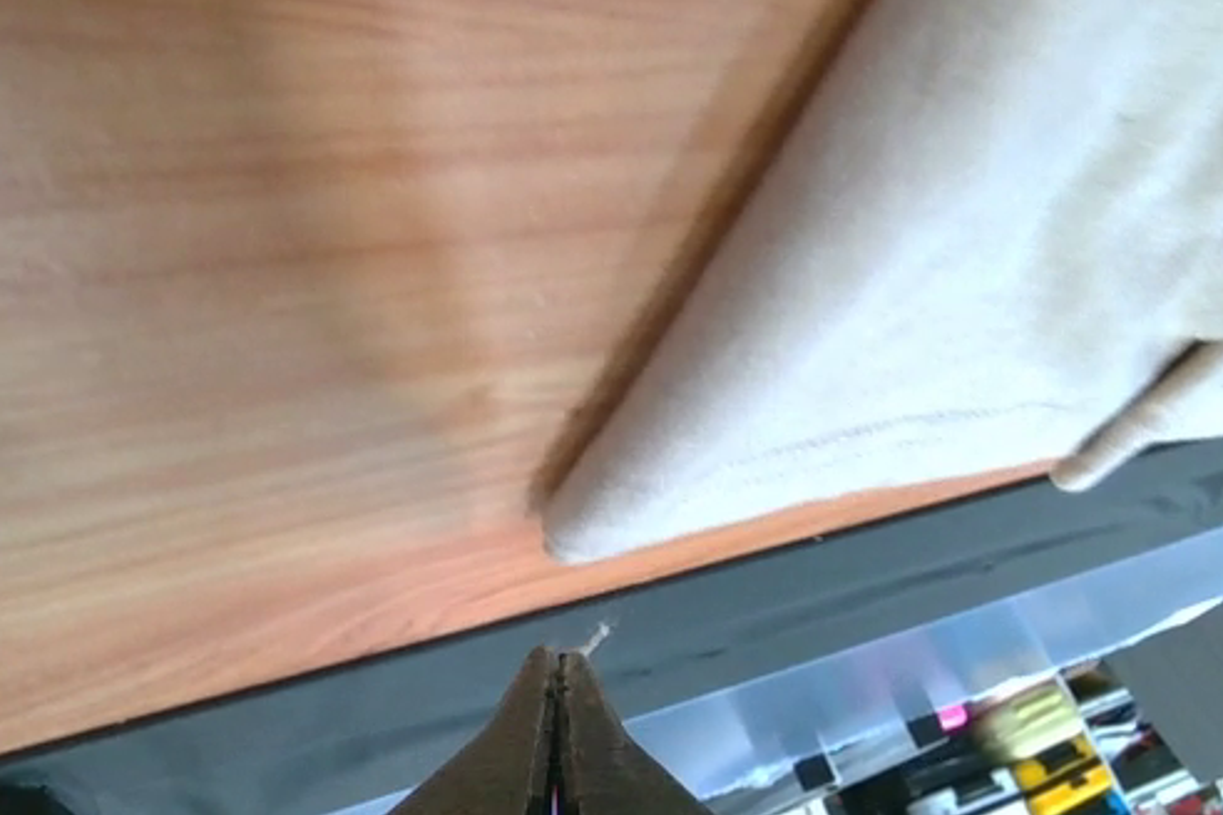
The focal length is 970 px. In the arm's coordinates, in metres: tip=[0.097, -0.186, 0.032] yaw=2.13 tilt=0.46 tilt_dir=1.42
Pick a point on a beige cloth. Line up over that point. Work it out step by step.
Beige cloth: at (1037, 234)
Where the gripper would land: (499, 524)
Offset right in the picture ≈ 0.069 m
Offset up in the picture ≈ 0.052 m
Picture right, in the arm's axes = (cos(yaw), sin(yaw)) = (cos(2.13), sin(2.13)) = (-0.531, 0.848)
Picture up, in the arm's axes = (-sin(yaw), cos(yaw)) = (-0.848, -0.531)
Move = offset right × picture right + offset up × picture up = 0.069 × (-0.531, 0.848) + 0.052 × (-0.848, -0.531) = (-0.081, 0.031) m
New position = tip + move = (0.097, -0.186) + (-0.081, 0.031) = (0.016, -0.155) m
Length of the move = √((-0.081)² + 0.031²) = 0.087 m
Already lined up (within 0.02 m)? 0.087 ≥ 0.02, so no
